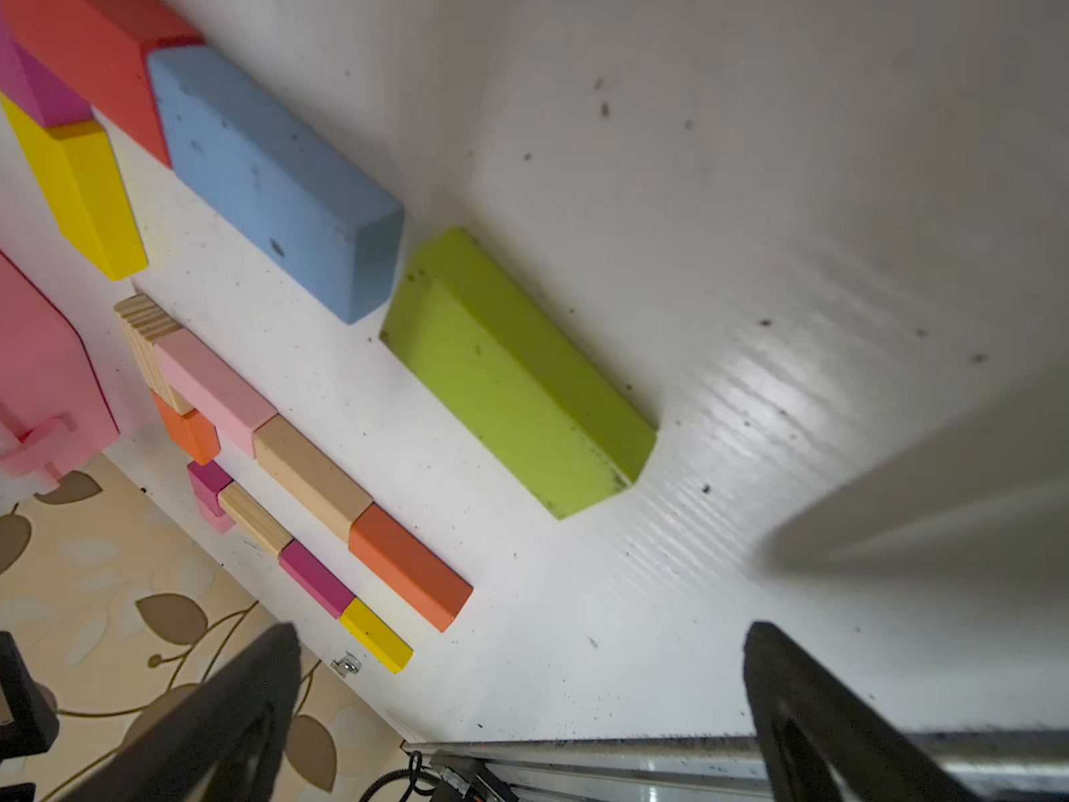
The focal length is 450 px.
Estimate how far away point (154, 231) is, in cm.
17.1
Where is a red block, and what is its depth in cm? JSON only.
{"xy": [90, 40], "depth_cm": 10.5}
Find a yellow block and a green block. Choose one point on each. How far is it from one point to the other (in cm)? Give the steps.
Yellow block: at (394, 653), depth ≈ 30.2 cm
Green block: at (478, 344), depth ≈ 9.1 cm
Offset in the image plane ≈ 18.8 cm
Depth offset = 30.2 − 9.1 = 21.1 cm
Straight-line distance = √(offset in the image plane² + depth offset²) = √(18.8² + 21.1²) = 28.3 cm
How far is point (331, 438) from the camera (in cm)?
18.8
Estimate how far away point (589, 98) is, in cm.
6.8
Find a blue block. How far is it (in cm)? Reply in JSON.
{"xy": [255, 162], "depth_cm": 9.7}
